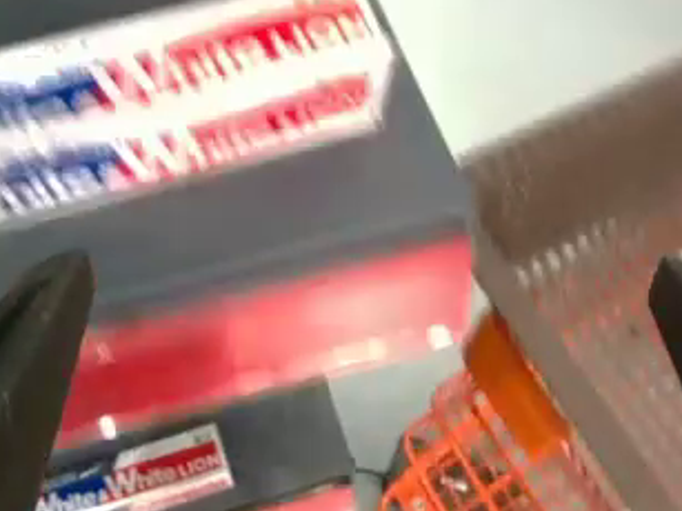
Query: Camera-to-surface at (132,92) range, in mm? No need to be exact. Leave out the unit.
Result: 227
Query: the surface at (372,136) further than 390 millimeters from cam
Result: No.
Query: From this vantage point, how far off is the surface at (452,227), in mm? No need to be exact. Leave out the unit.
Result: 260
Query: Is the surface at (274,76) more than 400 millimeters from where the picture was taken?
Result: No.
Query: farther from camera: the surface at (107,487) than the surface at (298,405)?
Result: No.
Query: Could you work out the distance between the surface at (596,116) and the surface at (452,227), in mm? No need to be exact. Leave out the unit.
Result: 165
